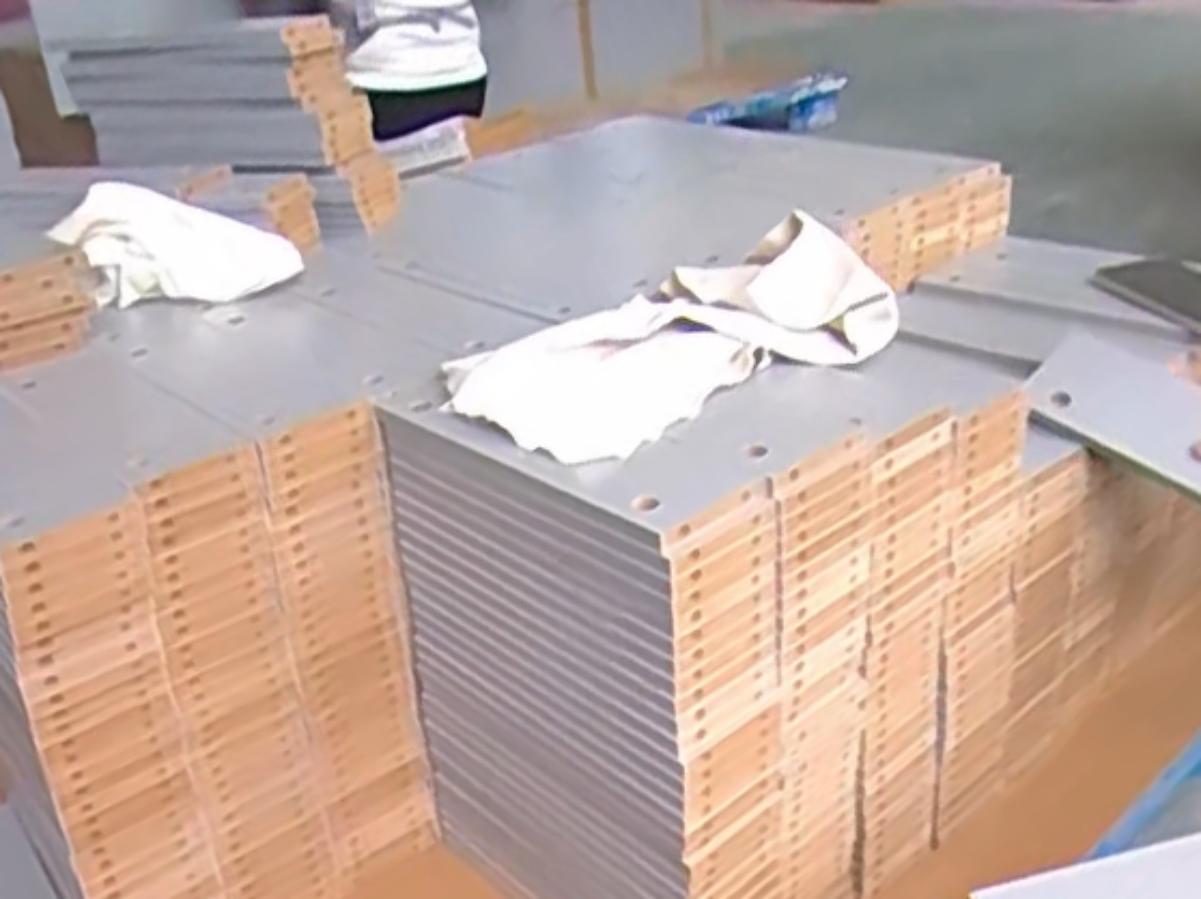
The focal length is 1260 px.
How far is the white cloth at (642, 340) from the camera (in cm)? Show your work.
Edges: (460, 415), (850, 245)
Real size ≈ 28.5 cm
Size in the image = √((850 - 460)² + (415 - 245)²) = 425 px
Depth = focal length · real size / size in the image = 1260 · 28.5 / 425 = 84.5 cm
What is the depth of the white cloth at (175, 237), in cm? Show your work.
Edges: (72, 209), (284, 283)
Real size ≈ 18.7 cm
Size in the image = √((284 - 72)² + (283 - 209)²) = 225 px
Depth = focal length · real size / size in the image = 1260 · 18.7 / 225 = 104.7 cm
